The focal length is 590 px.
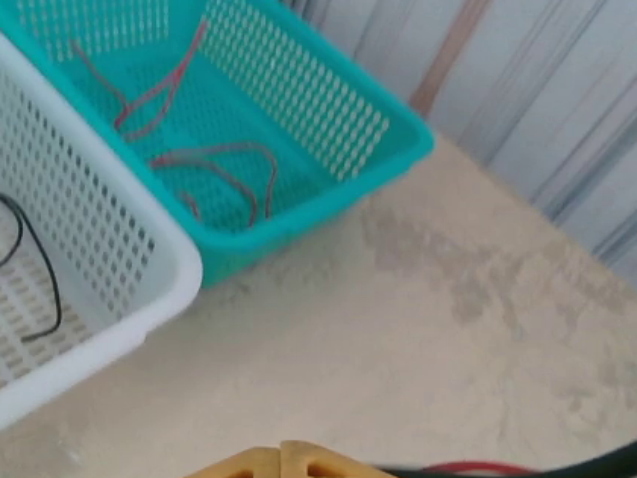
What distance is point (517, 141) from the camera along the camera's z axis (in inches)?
29.41

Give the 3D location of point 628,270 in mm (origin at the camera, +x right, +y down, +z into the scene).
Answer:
(364, 38, 722)

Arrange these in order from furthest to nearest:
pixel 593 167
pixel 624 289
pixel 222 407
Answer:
pixel 593 167, pixel 624 289, pixel 222 407

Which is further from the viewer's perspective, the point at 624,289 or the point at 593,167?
the point at 593,167

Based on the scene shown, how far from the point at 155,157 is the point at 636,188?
0.523 m

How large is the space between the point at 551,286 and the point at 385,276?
186mm

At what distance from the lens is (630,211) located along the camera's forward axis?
695mm

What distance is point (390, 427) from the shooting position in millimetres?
442

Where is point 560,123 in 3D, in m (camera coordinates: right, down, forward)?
(0.277, -0.132, 0.706)

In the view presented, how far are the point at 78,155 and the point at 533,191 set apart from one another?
1.860ft

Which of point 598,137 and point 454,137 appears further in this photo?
point 454,137

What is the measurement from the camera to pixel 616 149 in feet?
2.229

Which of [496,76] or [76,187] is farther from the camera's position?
[496,76]

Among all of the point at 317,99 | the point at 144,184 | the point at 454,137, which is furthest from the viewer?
the point at 454,137

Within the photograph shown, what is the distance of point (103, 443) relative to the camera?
36.1 cm

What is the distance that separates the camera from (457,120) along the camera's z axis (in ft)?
2.578

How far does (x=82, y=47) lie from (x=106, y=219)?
0.912 ft

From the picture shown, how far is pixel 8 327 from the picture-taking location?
38.0cm

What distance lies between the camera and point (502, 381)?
50.8 cm

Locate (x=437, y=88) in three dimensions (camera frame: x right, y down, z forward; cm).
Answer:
(15.3, -19.5, 78.7)

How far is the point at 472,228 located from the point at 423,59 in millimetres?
269

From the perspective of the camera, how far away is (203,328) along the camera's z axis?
1.450 ft

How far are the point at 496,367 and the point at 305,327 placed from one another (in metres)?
0.172
